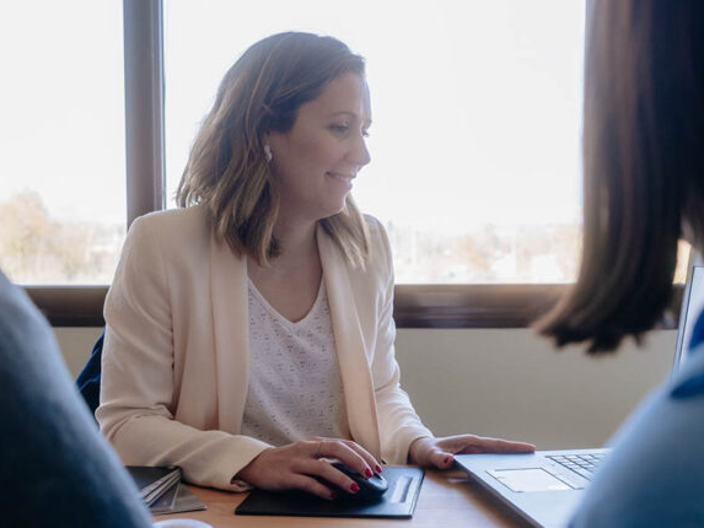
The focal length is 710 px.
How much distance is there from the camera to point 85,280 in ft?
7.90

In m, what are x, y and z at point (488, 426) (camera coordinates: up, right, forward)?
(-0.51, 0.43, 2.25)

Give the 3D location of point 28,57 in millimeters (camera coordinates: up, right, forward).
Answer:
(698, -1090, 2397)

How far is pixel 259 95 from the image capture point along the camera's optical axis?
1580mm

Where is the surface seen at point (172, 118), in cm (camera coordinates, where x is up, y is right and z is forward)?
(49, -60, 238)

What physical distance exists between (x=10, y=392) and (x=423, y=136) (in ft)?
7.08

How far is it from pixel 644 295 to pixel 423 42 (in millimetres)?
1945

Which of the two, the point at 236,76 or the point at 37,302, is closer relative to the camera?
the point at 236,76

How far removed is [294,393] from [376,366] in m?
0.22

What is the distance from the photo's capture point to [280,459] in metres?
1.01

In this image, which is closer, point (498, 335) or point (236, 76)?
point (236, 76)

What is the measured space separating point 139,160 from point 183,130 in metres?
0.18

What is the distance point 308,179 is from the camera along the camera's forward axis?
160 centimetres

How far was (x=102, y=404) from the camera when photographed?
131 cm

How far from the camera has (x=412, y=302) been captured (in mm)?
2240

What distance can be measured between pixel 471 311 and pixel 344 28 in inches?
38.8

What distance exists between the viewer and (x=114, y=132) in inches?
94.0

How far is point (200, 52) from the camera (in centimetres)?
234

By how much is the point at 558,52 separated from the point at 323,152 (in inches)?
43.7

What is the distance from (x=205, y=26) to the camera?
7.66ft

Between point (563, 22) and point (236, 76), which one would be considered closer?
point (236, 76)
